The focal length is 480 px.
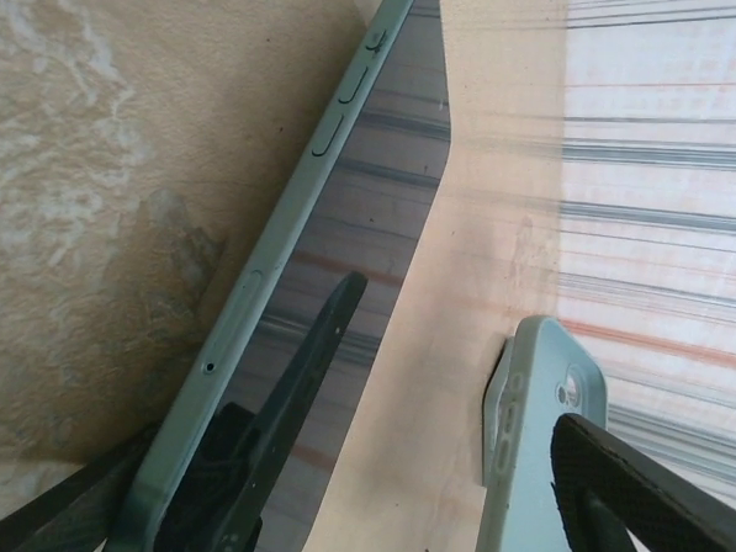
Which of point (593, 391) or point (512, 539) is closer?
point (512, 539)

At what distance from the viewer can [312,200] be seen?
0.308ft

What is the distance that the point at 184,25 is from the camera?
0.081 m

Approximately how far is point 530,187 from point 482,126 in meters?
0.150

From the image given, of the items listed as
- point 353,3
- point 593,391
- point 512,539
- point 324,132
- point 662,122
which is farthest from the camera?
point 662,122

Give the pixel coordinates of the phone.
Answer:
[338,229]

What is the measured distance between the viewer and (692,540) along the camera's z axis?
6.1cm

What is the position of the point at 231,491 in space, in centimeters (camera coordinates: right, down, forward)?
(-2.3, 3.6, 7.9)

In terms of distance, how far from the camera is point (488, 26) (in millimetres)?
216

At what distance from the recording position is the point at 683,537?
62 millimetres

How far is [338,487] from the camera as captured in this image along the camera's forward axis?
0.172 metres

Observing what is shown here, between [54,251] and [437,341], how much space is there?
0.190 metres

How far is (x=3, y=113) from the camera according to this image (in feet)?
0.199

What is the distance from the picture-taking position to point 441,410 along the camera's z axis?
27.1cm

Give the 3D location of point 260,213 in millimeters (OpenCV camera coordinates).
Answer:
(-24, -14, 107)

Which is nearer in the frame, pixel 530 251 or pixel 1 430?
pixel 1 430

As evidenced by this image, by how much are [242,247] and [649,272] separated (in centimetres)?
58.5

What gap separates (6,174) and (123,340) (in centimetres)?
3.3
